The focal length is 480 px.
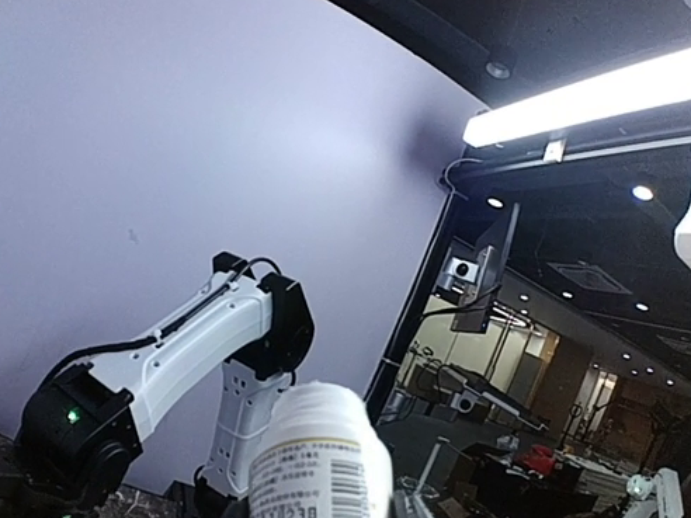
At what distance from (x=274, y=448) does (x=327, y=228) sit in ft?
2.504

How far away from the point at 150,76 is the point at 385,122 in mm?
434

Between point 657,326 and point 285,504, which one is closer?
point 285,504

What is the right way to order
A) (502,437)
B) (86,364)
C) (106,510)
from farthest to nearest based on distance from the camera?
(502,437), (106,510), (86,364)

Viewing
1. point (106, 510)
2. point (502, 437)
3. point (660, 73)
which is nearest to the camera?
point (660, 73)

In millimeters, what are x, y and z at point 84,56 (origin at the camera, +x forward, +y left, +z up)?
(689, 440, 349)

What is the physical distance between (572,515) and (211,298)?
392.5 cm

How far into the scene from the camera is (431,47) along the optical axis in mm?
2604

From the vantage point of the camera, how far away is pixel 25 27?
0.647 metres

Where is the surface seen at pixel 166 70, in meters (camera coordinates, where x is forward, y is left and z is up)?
(0.741, 0.302, 0.323)

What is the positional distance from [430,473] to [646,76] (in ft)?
2.805

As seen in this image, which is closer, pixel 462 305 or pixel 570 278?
pixel 462 305

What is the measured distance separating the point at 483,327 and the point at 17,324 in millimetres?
770

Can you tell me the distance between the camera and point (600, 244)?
169.43 inches

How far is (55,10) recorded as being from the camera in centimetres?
66.3

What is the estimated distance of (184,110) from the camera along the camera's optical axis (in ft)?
2.486

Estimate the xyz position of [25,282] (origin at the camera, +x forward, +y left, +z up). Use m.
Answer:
(0.677, 0.528, -0.039)

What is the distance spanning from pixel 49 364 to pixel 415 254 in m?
0.694

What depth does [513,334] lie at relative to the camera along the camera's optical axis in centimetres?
463.8

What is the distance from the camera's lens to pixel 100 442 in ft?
0.920

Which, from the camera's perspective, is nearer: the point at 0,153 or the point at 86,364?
the point at 86,364

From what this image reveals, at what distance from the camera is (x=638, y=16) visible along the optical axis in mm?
2061

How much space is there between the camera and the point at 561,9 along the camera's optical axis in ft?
7.876
